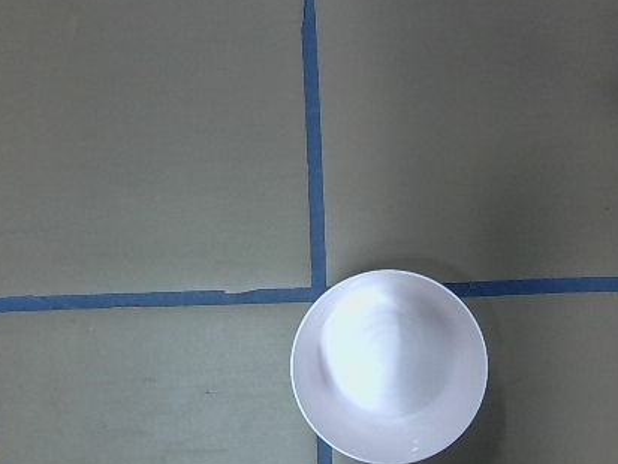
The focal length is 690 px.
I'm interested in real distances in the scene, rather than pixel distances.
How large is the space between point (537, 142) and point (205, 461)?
0.30 m

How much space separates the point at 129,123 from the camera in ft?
1.54

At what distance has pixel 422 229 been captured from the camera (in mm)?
448

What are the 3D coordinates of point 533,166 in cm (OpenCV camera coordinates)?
(14.4, -4.2, 44.0)

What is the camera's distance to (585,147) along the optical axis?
1.432 feet

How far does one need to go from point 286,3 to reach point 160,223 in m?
0.16

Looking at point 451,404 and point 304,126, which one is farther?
point 304,126

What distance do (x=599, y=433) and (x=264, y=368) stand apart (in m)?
0.22

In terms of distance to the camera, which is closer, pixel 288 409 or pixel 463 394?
pixel 463 394

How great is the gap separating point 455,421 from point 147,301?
0.21 metres

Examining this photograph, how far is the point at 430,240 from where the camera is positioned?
44.8 cm

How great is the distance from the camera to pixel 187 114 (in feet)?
1.52

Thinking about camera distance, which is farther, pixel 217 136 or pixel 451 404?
pixel 217 136

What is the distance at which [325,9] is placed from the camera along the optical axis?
0.45 metres

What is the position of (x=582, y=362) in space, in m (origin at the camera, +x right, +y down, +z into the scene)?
(0.178, 0.085, 0.437)

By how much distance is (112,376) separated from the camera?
472mm

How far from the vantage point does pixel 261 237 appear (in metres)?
0.46

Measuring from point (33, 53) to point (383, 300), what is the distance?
28.2 cm

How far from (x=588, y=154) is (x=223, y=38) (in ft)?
0.81

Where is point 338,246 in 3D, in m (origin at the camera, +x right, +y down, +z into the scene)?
(0.020, 0.009, 0.455)

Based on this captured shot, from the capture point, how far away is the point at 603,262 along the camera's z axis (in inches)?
17.14
